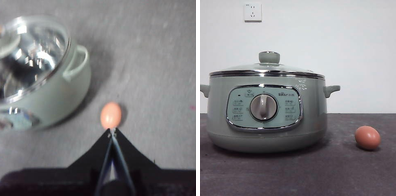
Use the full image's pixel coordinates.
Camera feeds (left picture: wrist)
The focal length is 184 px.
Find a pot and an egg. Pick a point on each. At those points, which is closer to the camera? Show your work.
Pot: pixel (32, 73), depth ≈ 49.3 cm
Egg: pixel (110, 114), depth ≈ 36.6 cm
Depths: 36.6 < 49.3
Answer: egg
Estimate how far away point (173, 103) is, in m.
0.384
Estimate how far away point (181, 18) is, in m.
0.502
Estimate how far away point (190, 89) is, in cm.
39.1
